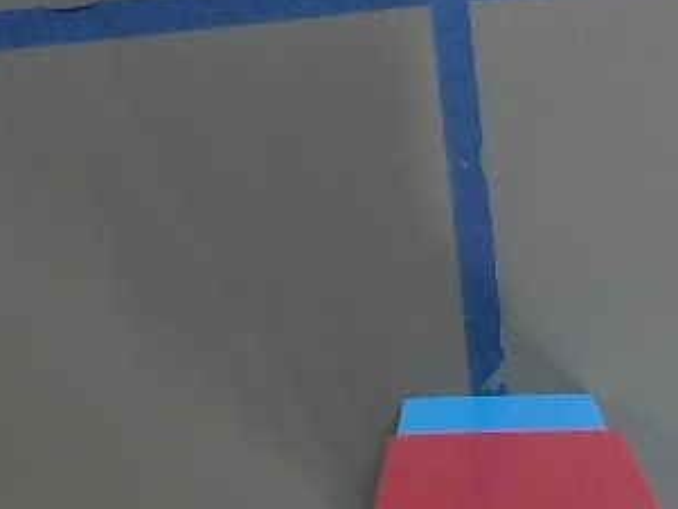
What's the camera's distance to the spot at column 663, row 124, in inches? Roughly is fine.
around 10 in
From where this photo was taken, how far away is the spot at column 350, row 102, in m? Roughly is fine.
around 0.27 m
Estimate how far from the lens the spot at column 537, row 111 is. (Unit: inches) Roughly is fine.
around 10 in
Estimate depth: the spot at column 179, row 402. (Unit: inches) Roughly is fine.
around 11 in
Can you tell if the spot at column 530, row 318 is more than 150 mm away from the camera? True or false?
true
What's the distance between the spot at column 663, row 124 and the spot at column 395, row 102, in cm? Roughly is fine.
around 7 cm
